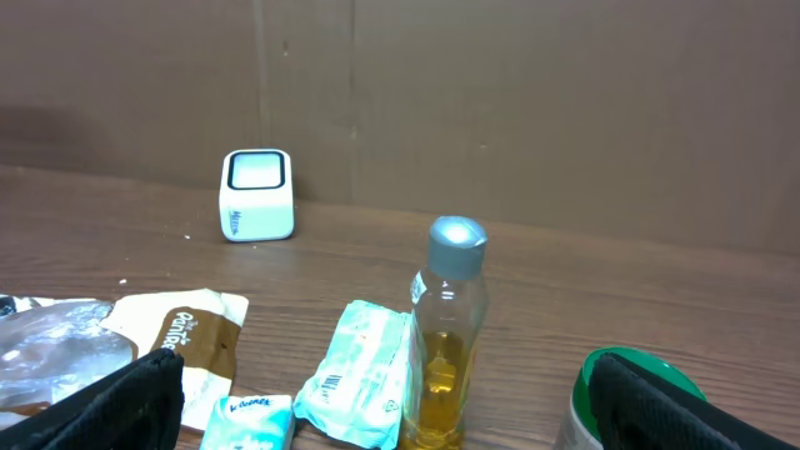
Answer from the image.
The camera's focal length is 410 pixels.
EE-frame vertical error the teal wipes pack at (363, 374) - 15.2 centimetres down
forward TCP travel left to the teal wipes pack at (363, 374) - 15.2 centimetres
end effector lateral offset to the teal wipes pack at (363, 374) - 2.5 centimetres left
